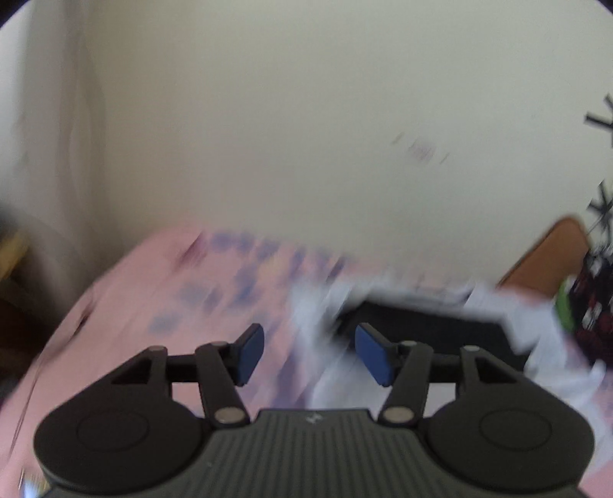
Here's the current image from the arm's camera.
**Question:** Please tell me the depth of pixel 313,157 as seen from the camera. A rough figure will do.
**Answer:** I'd say 38cm.

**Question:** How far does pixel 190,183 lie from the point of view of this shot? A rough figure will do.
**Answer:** About 41cm from the camera.

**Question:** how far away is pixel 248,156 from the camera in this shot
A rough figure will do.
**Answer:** The depth is 38cm.

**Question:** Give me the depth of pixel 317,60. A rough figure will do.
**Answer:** I'd estimate 29cm.

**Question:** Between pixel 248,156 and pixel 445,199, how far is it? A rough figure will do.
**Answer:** Straight line: 30cm.

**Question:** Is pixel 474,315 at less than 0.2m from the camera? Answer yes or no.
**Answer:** no

